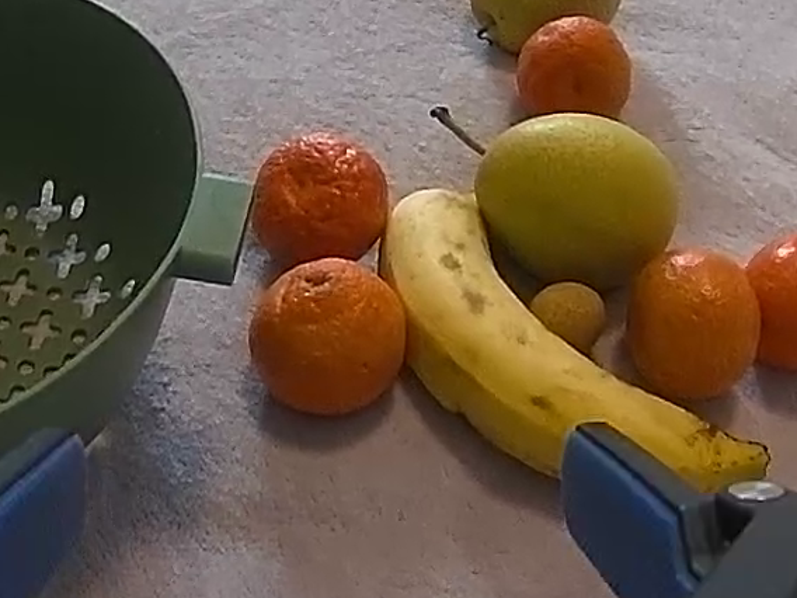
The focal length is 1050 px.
Q1. How much distance separates the camera from the orange at column 329, row 324, in cm?
A1. 29.7 cm.

Q2. Tell me the width of the orange at column 329, row 324 in the real world. Give it in cm.
A2. 4.6 cm.

